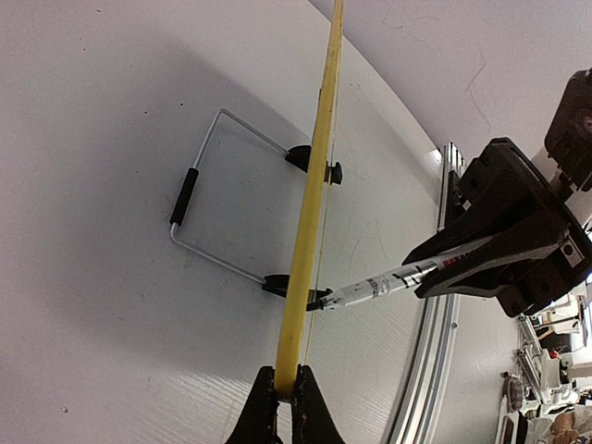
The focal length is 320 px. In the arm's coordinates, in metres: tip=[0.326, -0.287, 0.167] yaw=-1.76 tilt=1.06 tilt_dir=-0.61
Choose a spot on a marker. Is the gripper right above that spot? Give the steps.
Marker: at (410, 275)
Going straight down, the gripper lands at: (164, 363)
Gap right in the picture: about 0.054 m
Gap up in the picture: about 0.039 m
Picture right, in the arm's axes = (cos(yaw), sin(yaw)) = (cos(-1.76), sin(-1.76)) = (-0.188, -0.982)
Picture up, in the arm's axes = (-sin(yaw), cos(yaw)) = (0.982, -0.188)
Move = gap right * picture right + gap up * picture up = 0.054 * (-0.188, -0.982) + 0.039 * (0.982, -0.188) = (0.028, -0.060) m
Goal = tip + move = (0.326, -0.287) + (0.028, -0.060) = (0.354, -0.347) m
Length of the move = sqrt(0.028^2 + (-0.060)^2) = 0.066 m
Lined up (within 0.02 m)? 0.066 >= 0.02, so no
